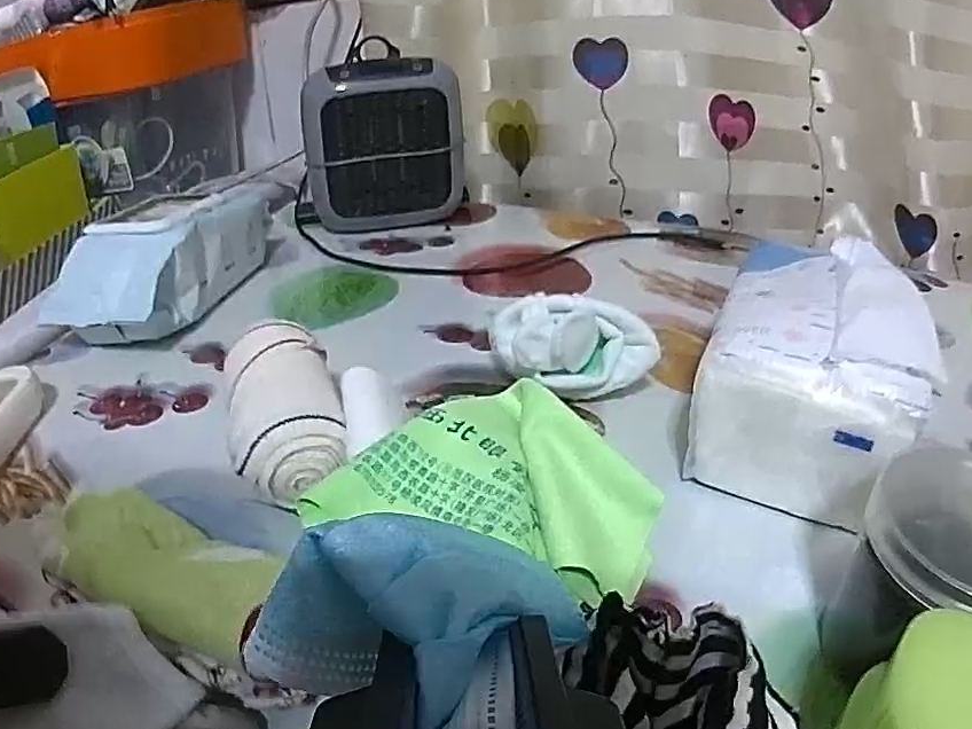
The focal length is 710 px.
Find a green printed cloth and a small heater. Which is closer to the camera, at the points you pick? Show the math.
Green printed cloth: pixel (509, 464), depth ≈ 21.6 cm
Small heater: pixel (382, 123), depth ≈ 46.6 cm
Comparison: 21.6 < 46.6
Closer to the camera: green printed cloth
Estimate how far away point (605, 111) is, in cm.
53.3
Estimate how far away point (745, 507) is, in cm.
25.6
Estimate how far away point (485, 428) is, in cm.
22.5
